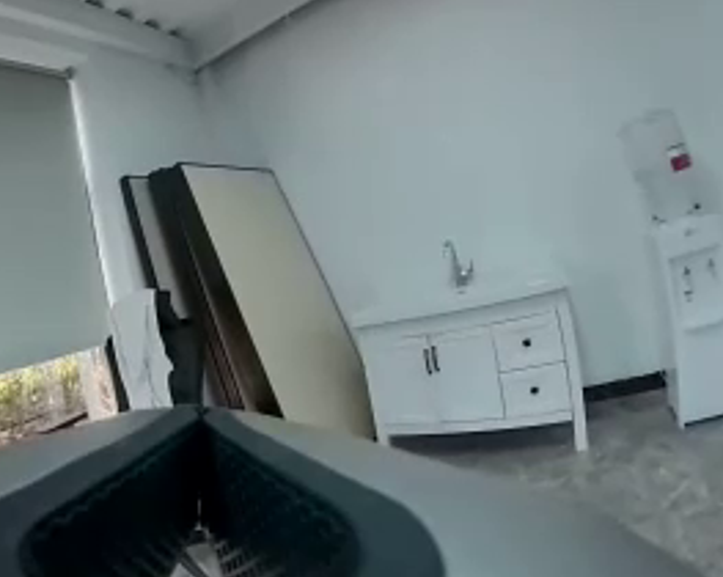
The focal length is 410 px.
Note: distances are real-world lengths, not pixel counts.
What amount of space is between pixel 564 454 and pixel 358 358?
1.31 meters

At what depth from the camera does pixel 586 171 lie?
7.117ft

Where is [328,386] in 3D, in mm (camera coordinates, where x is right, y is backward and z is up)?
(-169, -2360, -544)

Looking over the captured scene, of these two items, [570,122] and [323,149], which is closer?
[570,122]

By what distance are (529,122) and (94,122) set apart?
2436 millimetres

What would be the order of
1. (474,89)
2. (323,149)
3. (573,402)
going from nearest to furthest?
(573,402) < (474,89) < (323,149)

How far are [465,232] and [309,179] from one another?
1034mm

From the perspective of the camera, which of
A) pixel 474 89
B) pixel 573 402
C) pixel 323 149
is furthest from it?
pixel 323 149

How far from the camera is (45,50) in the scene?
1.59 metres

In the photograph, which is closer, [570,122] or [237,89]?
[570,122]

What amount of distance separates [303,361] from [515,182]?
1490mm

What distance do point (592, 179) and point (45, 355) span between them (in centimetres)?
294.1

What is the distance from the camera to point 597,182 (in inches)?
85.12

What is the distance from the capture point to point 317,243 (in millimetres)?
2752

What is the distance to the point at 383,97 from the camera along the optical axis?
95.25 inches

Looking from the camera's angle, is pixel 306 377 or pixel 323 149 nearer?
pixel 306 377

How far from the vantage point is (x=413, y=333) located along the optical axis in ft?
7.06

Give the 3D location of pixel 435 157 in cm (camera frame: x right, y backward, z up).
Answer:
(45.2, -240.6, 73.5)

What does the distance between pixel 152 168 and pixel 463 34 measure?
2.02m

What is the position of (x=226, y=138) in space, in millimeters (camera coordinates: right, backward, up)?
(-959, -2818, 1107)

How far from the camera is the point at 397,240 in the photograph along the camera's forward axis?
257.4 centimetres

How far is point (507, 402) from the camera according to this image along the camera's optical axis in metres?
2.05

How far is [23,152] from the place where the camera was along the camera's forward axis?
159.9 centimetres
